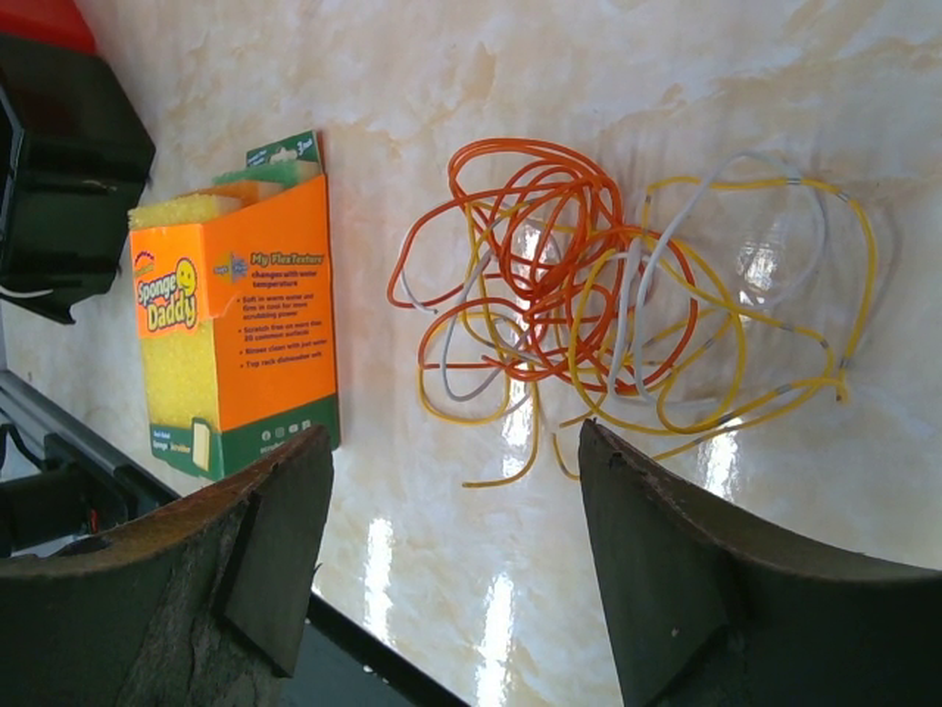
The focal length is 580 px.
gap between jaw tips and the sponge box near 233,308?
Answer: 0.145 m.
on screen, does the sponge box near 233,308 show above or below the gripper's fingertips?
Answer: Above.
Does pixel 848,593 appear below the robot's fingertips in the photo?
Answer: Yes.
